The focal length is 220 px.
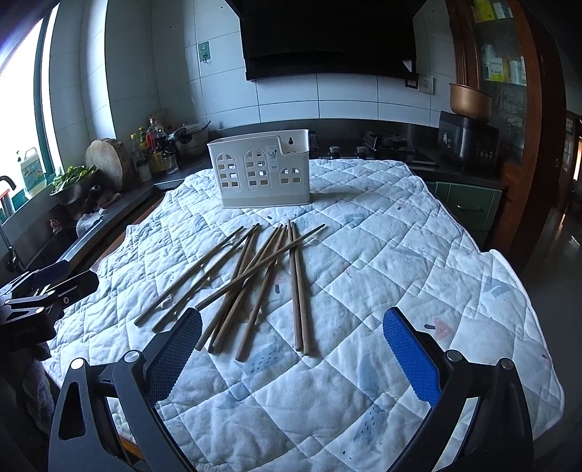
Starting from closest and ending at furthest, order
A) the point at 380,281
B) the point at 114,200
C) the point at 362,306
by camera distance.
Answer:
the point at 362,306 < the point at 380,281 < the point at 114,200

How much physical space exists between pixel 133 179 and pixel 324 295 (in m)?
1.051

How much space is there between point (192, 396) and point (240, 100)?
4.292 ft

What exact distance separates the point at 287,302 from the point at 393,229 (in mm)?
219

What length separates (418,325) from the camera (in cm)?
19.9

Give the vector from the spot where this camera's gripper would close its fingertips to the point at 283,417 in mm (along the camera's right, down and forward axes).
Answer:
(-6, 103, 15)

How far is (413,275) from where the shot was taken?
0.851ft

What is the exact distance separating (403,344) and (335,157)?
81.7 cm

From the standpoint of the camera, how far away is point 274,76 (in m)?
0.888

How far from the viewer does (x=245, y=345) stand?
20.5 cm

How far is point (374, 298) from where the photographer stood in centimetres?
23.8

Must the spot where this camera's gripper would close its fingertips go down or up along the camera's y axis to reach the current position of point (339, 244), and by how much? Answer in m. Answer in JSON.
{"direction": "up", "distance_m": 0.041}

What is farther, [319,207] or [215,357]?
[319,207]

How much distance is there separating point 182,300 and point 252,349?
11.9cm

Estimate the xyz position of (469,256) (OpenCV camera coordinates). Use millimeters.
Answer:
(271, 14, 259)

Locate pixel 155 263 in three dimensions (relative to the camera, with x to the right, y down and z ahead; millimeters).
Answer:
(-227, 27, 328)

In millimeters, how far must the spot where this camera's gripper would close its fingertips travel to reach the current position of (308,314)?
109

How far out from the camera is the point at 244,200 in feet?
1.447

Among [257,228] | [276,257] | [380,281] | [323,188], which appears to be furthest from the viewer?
[323,188]

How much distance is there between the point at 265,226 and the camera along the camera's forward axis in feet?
1.264

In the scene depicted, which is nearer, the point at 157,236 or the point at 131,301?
the point at 131,301

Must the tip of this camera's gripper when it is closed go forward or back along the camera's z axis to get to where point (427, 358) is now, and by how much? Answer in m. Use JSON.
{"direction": "back", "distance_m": 0.066}

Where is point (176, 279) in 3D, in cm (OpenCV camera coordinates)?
(-16.2, 4.6, 29.0)

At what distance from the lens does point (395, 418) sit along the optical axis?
12.9 centimetres

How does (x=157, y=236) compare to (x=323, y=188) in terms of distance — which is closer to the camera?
(x=157, y=236)

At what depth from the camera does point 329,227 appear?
1.199 ft

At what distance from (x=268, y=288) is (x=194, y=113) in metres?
1.302
